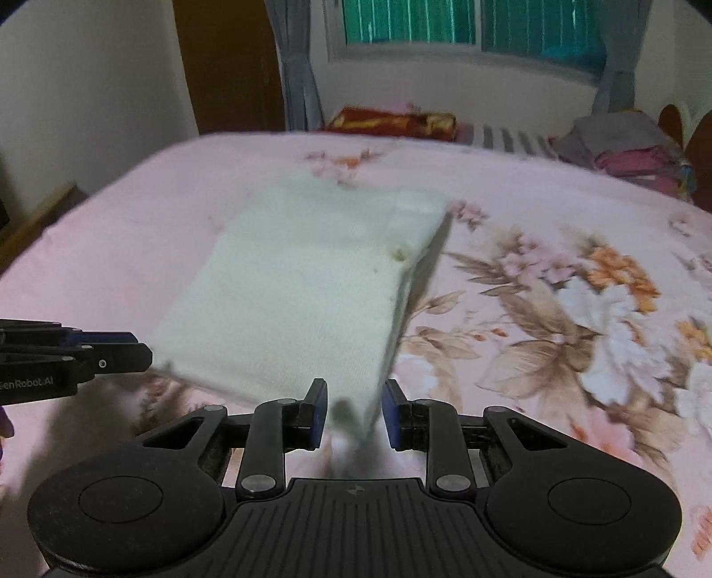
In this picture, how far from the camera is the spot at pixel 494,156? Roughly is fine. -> 46 centimetres
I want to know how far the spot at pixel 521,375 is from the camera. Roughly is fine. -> 19 centimetres
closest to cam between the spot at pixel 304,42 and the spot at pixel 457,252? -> the spot at pixel 457,252
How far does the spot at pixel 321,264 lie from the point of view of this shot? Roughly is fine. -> 24 centimetres
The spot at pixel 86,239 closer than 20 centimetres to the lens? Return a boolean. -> false
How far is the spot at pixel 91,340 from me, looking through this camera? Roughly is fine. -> 17 centimetres
